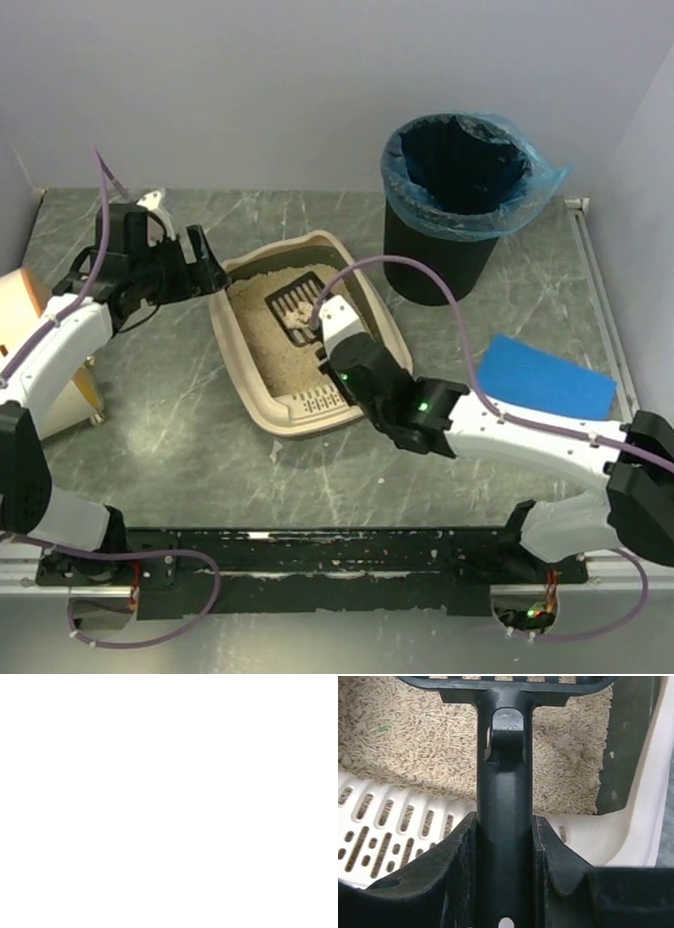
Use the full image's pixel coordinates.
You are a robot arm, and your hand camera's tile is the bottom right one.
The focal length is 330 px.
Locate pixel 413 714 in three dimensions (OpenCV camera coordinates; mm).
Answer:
(-71, -67, 256)

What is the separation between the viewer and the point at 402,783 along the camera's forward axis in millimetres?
251

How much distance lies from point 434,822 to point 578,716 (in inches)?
6.31

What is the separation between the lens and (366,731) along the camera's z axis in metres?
0.249

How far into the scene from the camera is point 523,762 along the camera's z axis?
128 millimetres

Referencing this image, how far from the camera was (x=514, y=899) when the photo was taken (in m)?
0.121

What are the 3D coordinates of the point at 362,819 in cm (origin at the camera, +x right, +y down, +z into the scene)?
(-7.9, 0.9, 19.0)

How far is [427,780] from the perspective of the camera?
10.06 inches

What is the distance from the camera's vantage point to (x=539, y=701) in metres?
0.140

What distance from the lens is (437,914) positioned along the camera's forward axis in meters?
0.071

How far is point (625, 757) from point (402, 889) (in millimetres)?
224

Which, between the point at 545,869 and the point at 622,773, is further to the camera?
the point at 622,773

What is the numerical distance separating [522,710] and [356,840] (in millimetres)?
116

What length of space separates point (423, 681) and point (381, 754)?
0.443 feet

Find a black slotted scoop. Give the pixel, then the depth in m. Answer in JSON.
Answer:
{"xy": [502, 695], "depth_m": 0.131}

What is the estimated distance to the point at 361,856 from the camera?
18.3cm

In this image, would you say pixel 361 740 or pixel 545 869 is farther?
pixel 361 740

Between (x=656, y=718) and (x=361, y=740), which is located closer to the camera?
(x=656, y=718)
